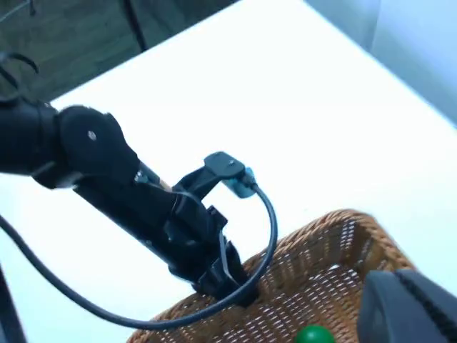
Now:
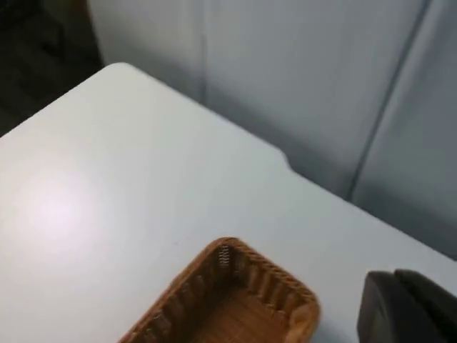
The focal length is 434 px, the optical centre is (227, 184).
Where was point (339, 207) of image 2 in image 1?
out of view
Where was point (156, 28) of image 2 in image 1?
out of view
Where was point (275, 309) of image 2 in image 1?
hidden
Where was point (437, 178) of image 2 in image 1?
out of view
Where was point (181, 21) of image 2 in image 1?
out of view
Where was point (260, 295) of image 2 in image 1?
hidden
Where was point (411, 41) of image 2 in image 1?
out of view
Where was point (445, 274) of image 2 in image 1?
out of view
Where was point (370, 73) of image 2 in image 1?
out of view
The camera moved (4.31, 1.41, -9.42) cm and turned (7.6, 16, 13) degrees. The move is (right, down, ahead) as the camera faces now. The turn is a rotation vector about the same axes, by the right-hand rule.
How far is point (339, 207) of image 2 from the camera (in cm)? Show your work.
Same point in image 1: out of view, so can't triangulate
Estimated depth ≈ 79.1 cm
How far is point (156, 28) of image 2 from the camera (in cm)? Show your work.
Same point in image 1: out of view, so can't triangulate
Estimated depth ≈ 98.5 cm
